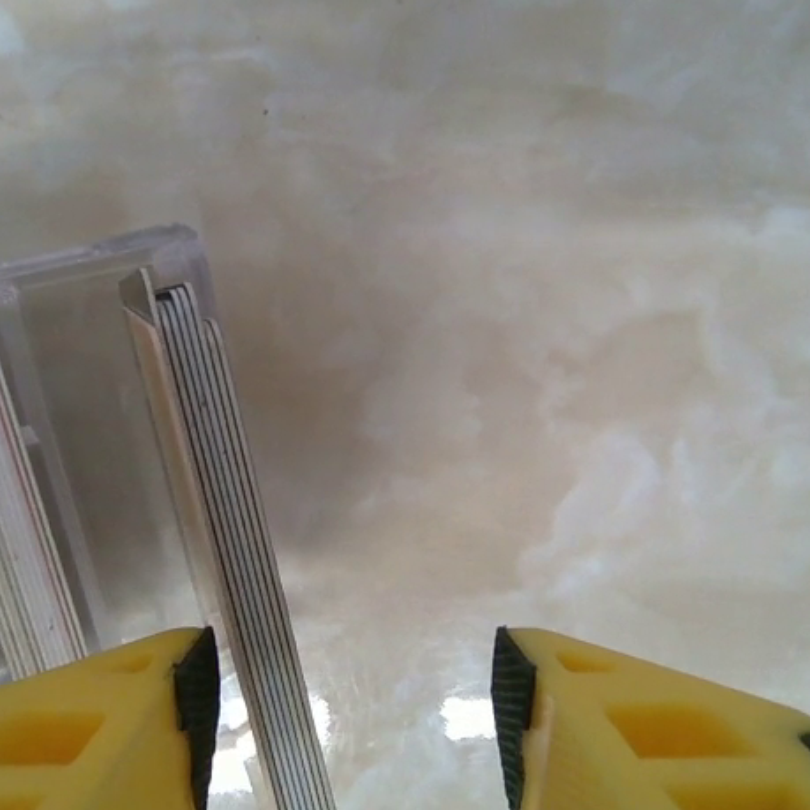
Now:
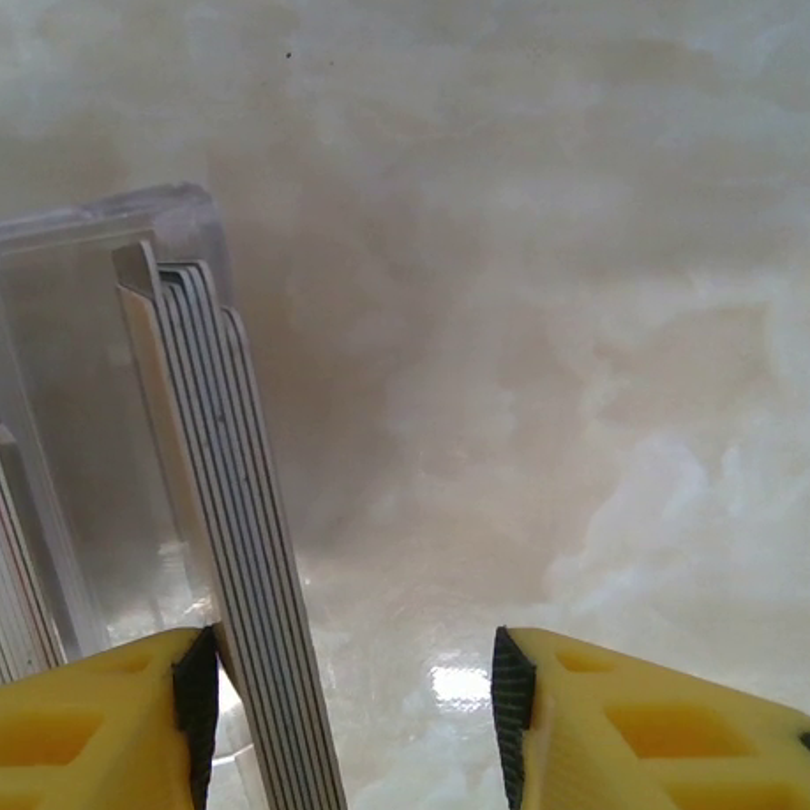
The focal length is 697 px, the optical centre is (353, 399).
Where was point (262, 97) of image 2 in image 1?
[244, 149]
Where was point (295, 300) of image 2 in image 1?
[279, 323]
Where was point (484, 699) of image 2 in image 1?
[466, 683]
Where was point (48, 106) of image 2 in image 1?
[60, 164]
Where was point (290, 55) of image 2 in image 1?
[267, 112]
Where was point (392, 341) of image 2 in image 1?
[367, 356]
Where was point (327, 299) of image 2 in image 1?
[307, 320]
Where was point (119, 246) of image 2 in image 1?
[123, 277]
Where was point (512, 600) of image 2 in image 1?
[488, 588]
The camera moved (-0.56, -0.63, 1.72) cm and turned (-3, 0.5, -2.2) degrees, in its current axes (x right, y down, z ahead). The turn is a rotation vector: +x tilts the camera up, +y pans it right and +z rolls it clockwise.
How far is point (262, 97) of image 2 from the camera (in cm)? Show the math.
Same point in image 1: (244, 149)
Lens distortion: small
Without the rotation = (244, 149) rotated by (3, -0.5, 2.2) degrees = (246, 102)
Parallax in x = 246 - 262 = -16 px
Pixels from centre = 246 - 353 = -107 px
Depth = (focal length * move right - pixels from centre * move ahead) / parallax = (697 * (-0.56) - (-107) * 1.72) / (-16) = (-390.32 - (-184.04)) / (-16) = -206.28 / (-16) = 12.9 cm
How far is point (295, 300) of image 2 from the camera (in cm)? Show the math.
Same point in image 1: (279, 323)
Lens distortion: small
Without the rotation = (279, 323) rotated by (3, -0.5, 2.2) degrees = (276, 283)
Parallax in x = 276 - 295 = -19 px
Pixels from centre = 276 - 353 = -77 px
Depth = (focal length * move right - pixels from centre * move ahead) / parallax = (697 * (-0.56) - (-77) * 1.72) / (-19) = (-390.32 - (-132.44)) / (-19) = -257.88 / (-19) = 13.6 cm
